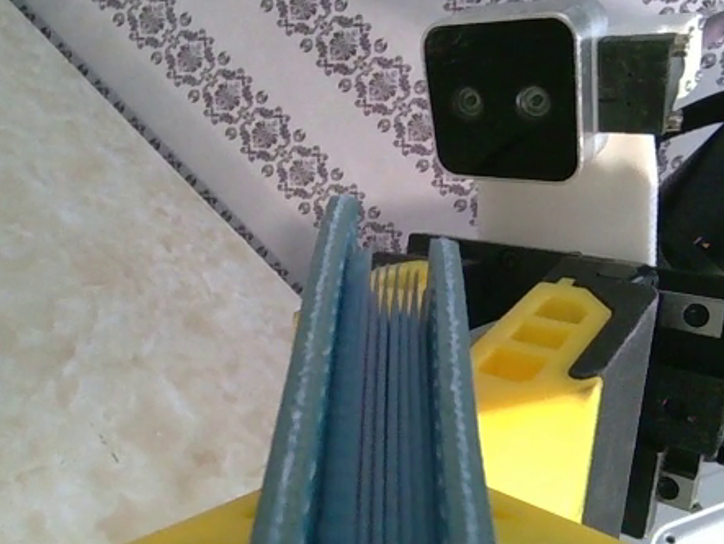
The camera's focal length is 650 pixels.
Find the distance between point x=154, y=306 and the camera. Roughly is fine. Use a full sentence.
Along the camera's viewing axis, point x=154, y=306 is 51 cm out.
I want to know how far point x=144, y=363 is from the camera. Roughly is fine. Use a full sentence.
Along the camera's viewing axis, point x=144, y=363 is 46 cm out.
Check if point x=636, y=500 is closer to camera than point x=125, y=195. Yes or no?
yes
Give me the depth of point x=234, y=387. Roughly is fine. Use a full sentence.
The estimated depth of point x=234, y=387 from the camera is 51 cm.
Identify whichever of point x=375, y=214 and point x=587, y=187 lies farther from the camera. Use a full sentence.
Looking at point x=375, y=214 and point x=587, y=187, the one further back is point x=375, y=214.
